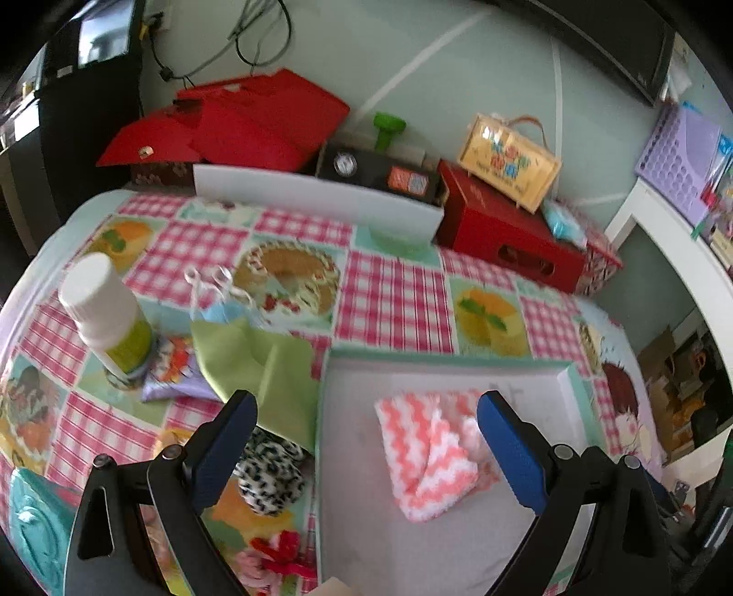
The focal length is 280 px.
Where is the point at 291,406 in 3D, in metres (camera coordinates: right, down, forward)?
(-0.046, 0.057, 0.166)

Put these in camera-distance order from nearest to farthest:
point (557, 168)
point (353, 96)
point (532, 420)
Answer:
1. point (532, 420)
2. point (557, 168)
3. point (353, 96)

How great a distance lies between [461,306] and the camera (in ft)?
1.049

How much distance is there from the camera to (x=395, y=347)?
26.3 centimetres

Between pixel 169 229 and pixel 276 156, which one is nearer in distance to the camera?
pixel 169 229

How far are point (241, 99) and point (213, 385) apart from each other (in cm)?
43.3

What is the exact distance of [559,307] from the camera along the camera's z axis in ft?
1.246

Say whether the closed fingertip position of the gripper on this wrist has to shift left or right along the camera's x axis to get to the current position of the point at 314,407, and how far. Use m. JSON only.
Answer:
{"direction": "left", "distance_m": 0.036}

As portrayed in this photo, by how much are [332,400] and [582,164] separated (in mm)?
830

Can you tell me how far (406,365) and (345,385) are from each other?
5.5 cm

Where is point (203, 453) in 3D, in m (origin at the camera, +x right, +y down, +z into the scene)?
(-0.047, 0.040, 0.065)

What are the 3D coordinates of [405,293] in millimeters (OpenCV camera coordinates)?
(45, -25, 311)

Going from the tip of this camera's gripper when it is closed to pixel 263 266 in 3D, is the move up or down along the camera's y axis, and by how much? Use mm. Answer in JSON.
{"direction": "up", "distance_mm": 88}

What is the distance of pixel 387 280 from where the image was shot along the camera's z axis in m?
0.316

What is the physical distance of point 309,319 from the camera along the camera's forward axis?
0.262 metres

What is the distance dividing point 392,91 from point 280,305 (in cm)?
55.7

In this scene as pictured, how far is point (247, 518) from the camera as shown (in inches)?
5.74

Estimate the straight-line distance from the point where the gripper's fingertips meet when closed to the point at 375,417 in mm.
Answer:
96

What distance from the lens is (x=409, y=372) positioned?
244 mm

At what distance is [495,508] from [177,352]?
0.955 feet

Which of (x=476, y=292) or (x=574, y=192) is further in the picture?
(x=574, y=192)

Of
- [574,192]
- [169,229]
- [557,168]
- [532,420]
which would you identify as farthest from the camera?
[574,192]

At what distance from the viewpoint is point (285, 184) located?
0.370 meters

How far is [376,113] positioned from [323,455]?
0.633 m

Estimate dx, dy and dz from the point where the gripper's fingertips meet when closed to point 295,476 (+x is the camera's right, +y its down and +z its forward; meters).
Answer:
(-0.042, 0.064, 0.018)

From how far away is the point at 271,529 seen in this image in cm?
14.5

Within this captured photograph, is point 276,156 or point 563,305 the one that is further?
point 563,305
